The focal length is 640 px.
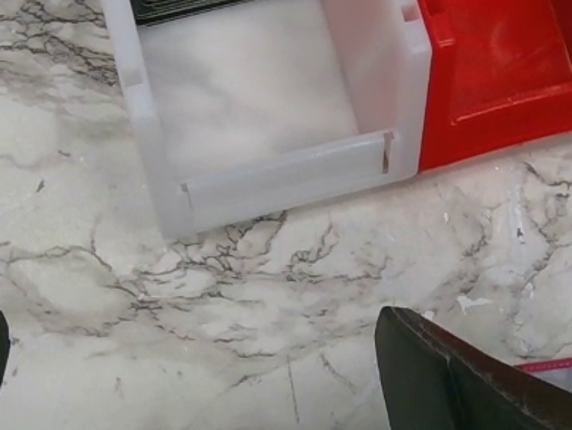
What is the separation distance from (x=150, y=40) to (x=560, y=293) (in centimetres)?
24.3

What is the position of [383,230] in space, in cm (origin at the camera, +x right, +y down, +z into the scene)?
(4.7, 0.8, 32.5)

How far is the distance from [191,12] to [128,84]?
101 millimetres

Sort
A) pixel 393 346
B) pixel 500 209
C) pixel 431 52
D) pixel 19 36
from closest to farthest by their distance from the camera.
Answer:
pixel 393 346 < pixel 431 52 < pixel 19 36 < pixel 500 209

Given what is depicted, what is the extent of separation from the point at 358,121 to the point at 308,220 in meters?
0.06

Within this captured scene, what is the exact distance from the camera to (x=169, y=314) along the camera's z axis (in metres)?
0.30

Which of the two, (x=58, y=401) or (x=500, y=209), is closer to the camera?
(x=58, y=401)

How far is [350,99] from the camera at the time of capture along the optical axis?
327mm

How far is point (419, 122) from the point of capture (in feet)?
0.92

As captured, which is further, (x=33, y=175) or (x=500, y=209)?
(x=500, y=209)

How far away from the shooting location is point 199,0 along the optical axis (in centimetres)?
31.6

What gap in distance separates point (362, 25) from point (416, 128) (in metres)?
0.05

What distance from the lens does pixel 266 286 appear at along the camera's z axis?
0.31 metres

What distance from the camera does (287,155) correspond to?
0.910 ft

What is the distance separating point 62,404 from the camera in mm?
287

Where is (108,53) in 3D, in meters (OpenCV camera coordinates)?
(-0.090, -0.081, 0.316)

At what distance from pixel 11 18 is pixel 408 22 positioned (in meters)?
0.19

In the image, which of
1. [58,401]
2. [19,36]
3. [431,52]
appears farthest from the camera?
[19,36]

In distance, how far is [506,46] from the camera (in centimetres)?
34.8

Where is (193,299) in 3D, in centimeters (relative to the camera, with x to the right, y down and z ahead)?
(-4.5, 4.1, 30.4)

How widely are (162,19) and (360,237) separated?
0.484 feet

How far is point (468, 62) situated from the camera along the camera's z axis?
0.34 meters

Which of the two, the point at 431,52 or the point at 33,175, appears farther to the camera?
the point at 33,175
